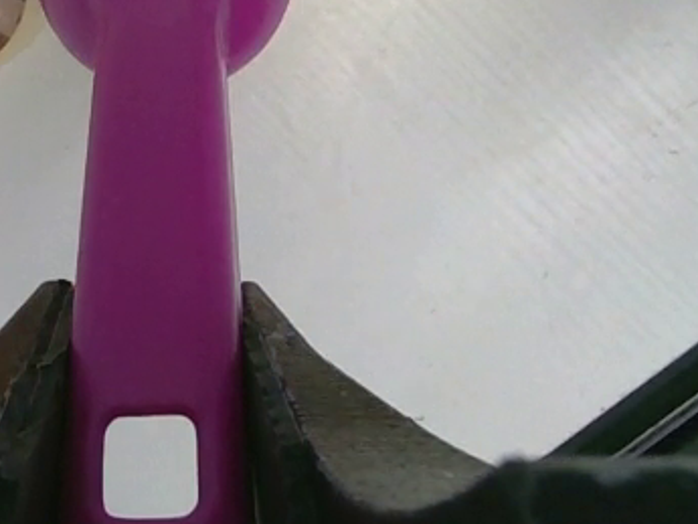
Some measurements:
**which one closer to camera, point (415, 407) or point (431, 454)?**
point (431, 454)

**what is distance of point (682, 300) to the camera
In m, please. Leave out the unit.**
0.391

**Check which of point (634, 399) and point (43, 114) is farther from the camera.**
point (634, 399)

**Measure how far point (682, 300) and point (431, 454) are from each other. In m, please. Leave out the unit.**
0.334

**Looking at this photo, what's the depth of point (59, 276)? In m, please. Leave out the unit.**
0.367

